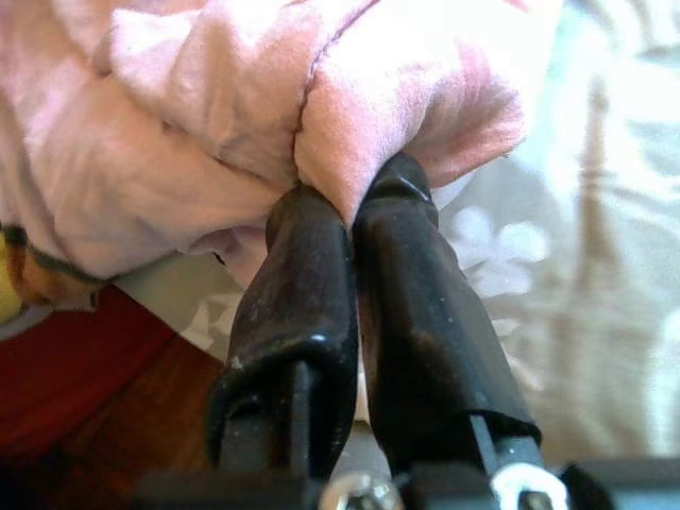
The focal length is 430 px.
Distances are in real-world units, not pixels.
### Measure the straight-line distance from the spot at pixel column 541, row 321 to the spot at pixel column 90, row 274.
~20.6cm

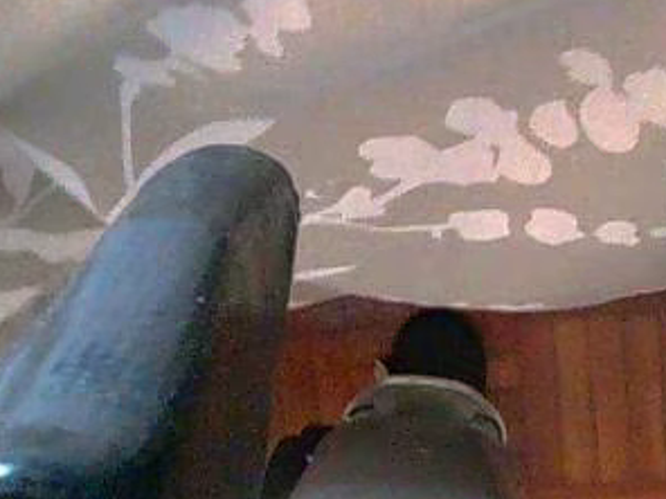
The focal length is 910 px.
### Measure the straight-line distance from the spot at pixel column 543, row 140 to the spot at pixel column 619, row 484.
~65.6cm

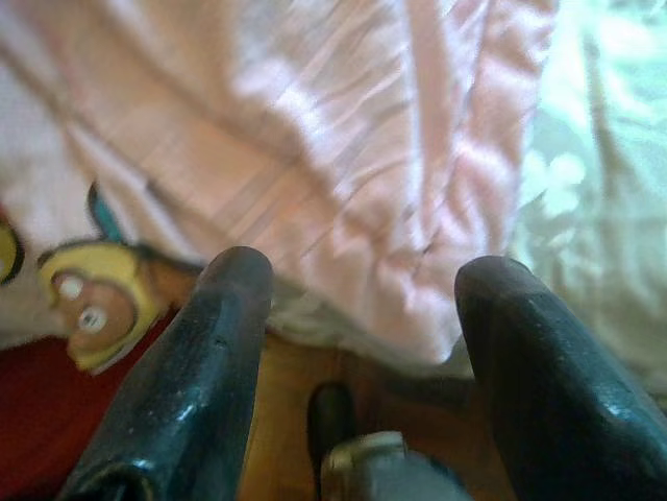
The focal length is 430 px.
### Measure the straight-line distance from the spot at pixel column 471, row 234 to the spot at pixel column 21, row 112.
~24.9cm

